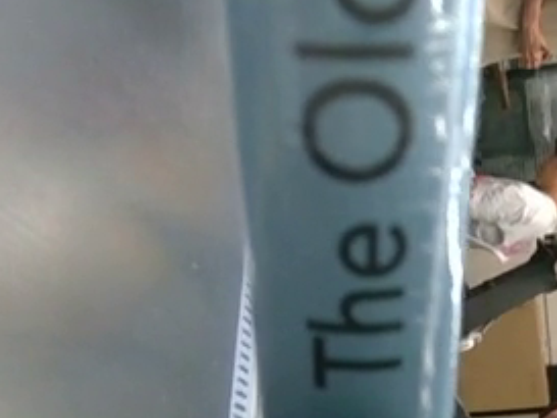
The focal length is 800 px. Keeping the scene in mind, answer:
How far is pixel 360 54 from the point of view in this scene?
0.147ft

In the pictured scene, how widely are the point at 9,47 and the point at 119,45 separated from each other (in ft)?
0.386

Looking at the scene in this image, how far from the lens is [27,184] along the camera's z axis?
0.467m

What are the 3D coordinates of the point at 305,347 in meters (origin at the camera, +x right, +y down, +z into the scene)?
(0.002, 0.009, 0.054)

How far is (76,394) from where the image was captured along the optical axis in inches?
18.92

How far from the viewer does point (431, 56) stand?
0.147ft

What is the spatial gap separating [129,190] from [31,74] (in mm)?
110

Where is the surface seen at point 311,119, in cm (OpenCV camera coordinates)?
(0.2, -0.5, 4.7)

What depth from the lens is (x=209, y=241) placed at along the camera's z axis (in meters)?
0.666

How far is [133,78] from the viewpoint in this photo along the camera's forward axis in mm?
589

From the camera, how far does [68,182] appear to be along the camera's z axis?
19.81 inches

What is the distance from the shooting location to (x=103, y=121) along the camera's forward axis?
0.545 metres

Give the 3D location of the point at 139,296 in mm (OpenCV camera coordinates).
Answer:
(-93, 60, 559)

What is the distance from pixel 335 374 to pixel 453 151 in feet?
0.058

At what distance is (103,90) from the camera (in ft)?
1.805

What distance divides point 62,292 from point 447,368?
44.9cm
